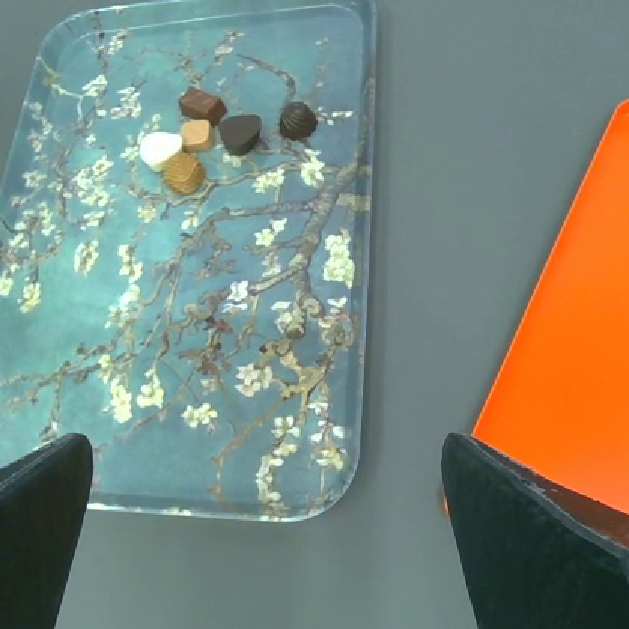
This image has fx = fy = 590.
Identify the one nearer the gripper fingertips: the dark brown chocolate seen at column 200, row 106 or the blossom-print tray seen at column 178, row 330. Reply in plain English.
The blossom-print tray.
